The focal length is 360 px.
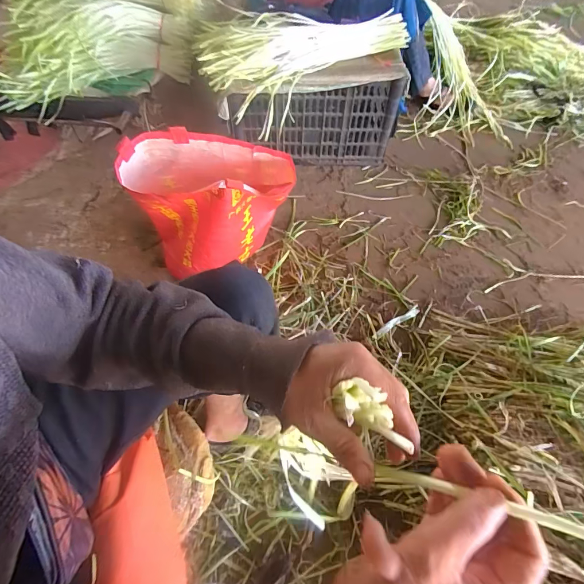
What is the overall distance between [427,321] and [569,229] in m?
0.607

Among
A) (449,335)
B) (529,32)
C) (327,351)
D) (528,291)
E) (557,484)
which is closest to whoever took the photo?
(327,351)

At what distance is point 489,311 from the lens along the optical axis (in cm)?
95.4

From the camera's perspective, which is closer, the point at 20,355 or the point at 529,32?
the point at 20,355

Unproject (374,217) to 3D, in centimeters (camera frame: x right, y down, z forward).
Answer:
(25.5, -23.0, 112.7)

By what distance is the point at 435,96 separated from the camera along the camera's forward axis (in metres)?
1.383

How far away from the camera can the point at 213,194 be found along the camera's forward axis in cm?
71.1

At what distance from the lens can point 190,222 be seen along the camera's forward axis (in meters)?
0.849

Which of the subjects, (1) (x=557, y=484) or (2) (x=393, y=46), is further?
(2) (x=393, y=46)

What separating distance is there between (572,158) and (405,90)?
750 millimetres

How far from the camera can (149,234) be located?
41.19 inches

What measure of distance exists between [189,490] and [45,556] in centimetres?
21.5

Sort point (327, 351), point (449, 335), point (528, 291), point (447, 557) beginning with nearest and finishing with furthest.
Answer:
point (447, 557) < point (327, 351) < point (449, 335) < point (528, 291)

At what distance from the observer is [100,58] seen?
110.2 centimetres

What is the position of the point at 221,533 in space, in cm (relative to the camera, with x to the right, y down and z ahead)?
(-13.2, 45.5, 68.4)

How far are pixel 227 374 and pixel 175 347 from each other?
0.180 ft

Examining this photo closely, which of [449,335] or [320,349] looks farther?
[449,335]

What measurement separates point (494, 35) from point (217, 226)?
57.77 inches

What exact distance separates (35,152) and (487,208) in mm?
1588

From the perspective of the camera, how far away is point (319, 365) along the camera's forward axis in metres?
0.256

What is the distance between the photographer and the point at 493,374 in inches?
31.28

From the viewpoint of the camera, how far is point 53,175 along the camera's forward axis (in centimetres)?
120.0

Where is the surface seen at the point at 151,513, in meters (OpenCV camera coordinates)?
(-0.197, 0.311, 0.510)
